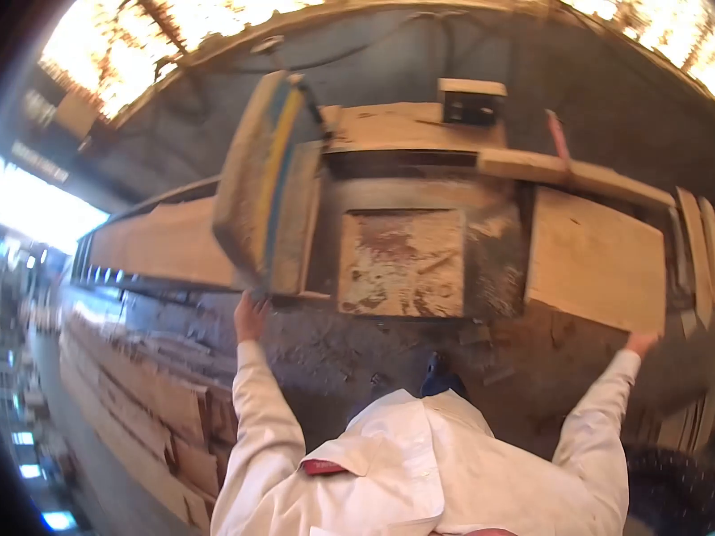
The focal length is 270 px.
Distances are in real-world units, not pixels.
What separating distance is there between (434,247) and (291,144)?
17.43 inches

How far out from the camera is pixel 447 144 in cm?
72.4

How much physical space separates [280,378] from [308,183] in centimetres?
137.4

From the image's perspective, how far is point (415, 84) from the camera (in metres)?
1.163

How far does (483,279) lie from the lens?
1.982 feet

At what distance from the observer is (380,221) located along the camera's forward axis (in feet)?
2.339

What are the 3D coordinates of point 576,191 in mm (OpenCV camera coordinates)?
(566, -214, 531)

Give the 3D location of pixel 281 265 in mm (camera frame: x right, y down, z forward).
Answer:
(-161, -6, 567)

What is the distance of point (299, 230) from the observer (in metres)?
0.579

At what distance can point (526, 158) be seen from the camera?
0.538 meters

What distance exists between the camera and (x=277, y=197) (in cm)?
57.0

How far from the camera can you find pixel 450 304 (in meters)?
0.628

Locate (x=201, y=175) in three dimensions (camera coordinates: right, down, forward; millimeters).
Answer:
(-805, -471, 1180)

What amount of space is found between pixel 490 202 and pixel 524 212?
0.318 feet

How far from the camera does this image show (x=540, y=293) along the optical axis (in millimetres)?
526

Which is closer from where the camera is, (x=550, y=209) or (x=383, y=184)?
(x=550, y=209)

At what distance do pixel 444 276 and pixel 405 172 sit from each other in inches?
13.13

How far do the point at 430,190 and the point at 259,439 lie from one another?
0.688 meters

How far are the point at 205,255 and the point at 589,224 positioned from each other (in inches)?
47.34
